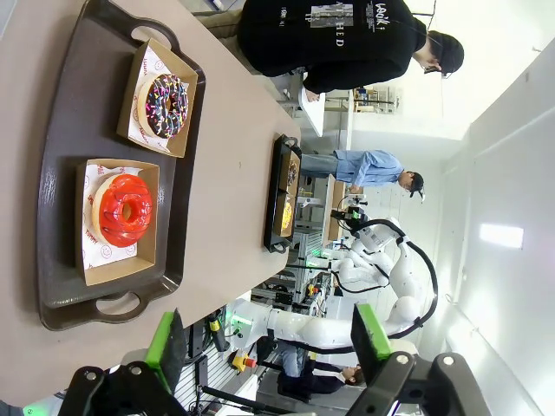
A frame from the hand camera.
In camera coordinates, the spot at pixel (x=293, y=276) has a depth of 8.9ft.
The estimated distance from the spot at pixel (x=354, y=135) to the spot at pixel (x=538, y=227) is 10.8ft.
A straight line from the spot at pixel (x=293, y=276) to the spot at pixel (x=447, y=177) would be 10.7ft long.
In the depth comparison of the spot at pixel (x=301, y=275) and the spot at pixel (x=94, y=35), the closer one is the spot at pixel (x=94, y=35).
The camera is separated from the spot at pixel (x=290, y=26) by 2.7ft.
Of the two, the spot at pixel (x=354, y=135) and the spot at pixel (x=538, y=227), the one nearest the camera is the spot at pixel (x=538, y=227).
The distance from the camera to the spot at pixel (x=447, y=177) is 14.6ft.
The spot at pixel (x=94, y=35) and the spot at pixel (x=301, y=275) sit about 8.2ft from each other.
